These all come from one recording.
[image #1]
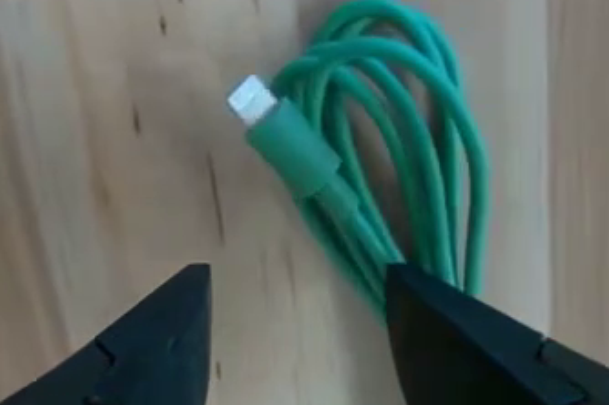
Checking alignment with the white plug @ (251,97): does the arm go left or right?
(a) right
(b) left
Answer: b
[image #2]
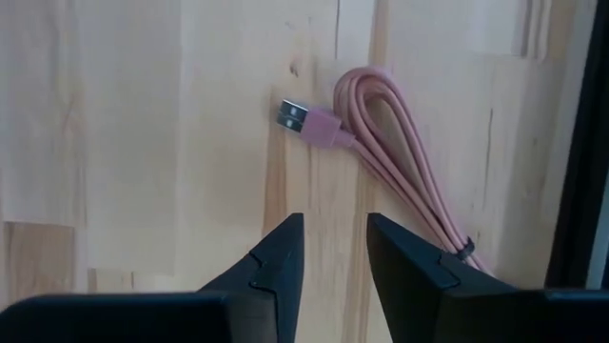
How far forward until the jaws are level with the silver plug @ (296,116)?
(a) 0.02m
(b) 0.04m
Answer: b
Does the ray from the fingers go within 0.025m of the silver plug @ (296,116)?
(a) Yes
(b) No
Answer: b
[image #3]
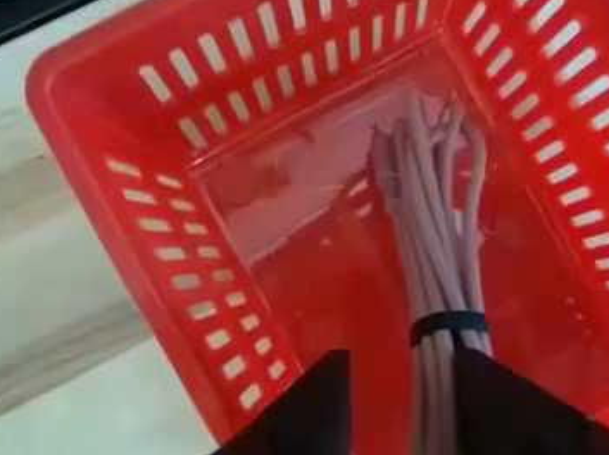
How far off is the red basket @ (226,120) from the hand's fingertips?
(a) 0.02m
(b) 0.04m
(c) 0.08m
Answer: c
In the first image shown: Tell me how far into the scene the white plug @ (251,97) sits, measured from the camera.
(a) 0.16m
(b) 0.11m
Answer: b
